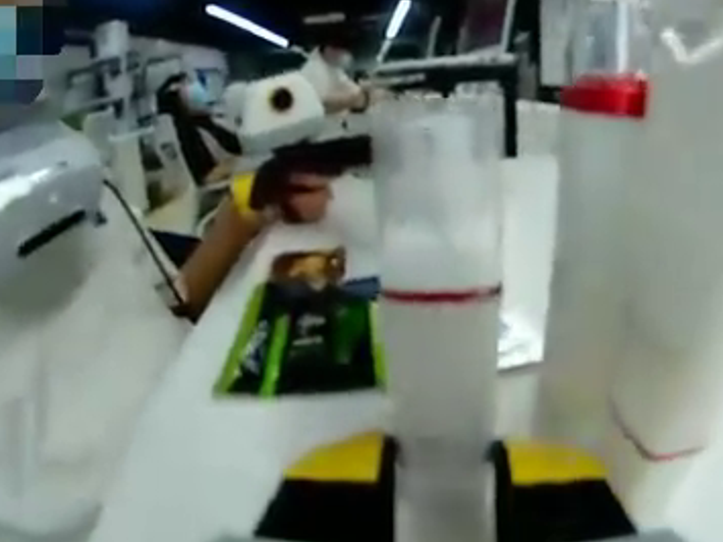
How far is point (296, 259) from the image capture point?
33.9cm

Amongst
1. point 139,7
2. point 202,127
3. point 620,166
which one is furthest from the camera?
point 139,7

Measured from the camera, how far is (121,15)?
3.950 m

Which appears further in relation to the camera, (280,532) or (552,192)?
(552,192)

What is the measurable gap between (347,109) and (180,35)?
4199 millimetres

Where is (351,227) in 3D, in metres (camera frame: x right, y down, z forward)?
(-0.010, -0.041, 0.404)

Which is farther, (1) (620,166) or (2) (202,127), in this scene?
(2) (202,127)

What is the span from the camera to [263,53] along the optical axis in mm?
5096

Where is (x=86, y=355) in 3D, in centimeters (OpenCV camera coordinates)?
(-24.2, 7.3, 30.9)

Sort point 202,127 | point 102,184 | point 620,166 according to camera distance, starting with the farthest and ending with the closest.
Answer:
point 202,127, point 102,184, point 620,166

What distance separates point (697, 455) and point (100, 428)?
14.17 inches

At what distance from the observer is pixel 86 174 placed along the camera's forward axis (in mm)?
278

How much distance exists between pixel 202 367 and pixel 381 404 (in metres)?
0.100

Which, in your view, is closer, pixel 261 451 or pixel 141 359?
pixel 261 451

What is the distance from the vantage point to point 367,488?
84 mm

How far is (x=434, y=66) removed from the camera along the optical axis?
2.369 feet

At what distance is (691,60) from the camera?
6.3cm

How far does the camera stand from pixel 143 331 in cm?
37.6

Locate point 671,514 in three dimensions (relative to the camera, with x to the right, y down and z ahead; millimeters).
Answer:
(97, 84, 97)

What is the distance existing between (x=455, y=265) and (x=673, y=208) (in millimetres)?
55

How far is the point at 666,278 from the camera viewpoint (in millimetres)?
84

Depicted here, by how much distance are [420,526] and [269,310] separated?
0.172 m

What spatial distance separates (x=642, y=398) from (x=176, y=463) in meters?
0.170
